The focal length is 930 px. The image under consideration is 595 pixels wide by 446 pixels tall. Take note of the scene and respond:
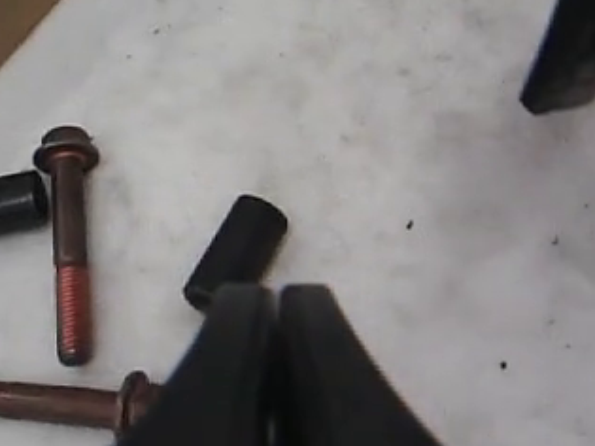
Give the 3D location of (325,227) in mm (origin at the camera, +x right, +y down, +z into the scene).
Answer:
(8, 1, 282)

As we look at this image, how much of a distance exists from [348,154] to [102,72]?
0.093 m

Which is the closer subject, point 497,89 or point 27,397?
point 27,397

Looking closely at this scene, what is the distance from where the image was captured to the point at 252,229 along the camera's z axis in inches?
10.51

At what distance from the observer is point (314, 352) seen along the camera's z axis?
9.9 cm

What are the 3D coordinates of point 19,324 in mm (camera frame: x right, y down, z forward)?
(-80, 29, 273)

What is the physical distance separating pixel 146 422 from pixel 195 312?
0.613 ft

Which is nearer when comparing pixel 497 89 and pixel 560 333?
pixel 560 333

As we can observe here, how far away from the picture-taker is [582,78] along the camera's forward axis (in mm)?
202

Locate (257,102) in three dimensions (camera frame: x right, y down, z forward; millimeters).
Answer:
(-13, -40, 308)

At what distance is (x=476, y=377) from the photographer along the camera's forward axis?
25.6cm

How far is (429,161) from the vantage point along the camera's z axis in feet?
0.957

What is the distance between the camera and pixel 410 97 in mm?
305

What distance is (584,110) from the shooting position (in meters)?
0.298

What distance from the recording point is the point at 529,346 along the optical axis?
260 mm

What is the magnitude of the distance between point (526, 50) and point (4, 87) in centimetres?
17.9

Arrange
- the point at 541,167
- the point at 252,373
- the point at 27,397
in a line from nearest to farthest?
the point at 252,373, the point at 27,397, the point at 541,167

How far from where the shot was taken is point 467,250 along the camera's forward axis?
0.275 metres

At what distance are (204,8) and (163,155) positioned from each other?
6.6 centimetres

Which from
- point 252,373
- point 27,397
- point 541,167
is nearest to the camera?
point 252,373

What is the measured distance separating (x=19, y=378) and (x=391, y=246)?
0.111m

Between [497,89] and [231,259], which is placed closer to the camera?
[231,259]
